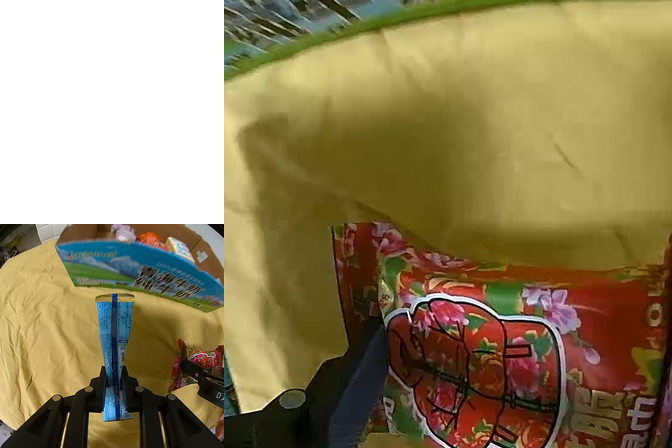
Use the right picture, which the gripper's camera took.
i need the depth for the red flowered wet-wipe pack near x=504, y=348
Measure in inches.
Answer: 3.5 in.
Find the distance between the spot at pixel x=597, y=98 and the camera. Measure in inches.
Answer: 4.6 in.
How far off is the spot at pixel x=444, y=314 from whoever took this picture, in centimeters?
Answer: 9.7 cm.
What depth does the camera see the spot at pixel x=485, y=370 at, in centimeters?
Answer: 9.1 cm.
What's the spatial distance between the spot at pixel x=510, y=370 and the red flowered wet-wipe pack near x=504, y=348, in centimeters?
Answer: 0.6 cm.
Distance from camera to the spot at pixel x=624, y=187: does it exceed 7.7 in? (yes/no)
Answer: No.
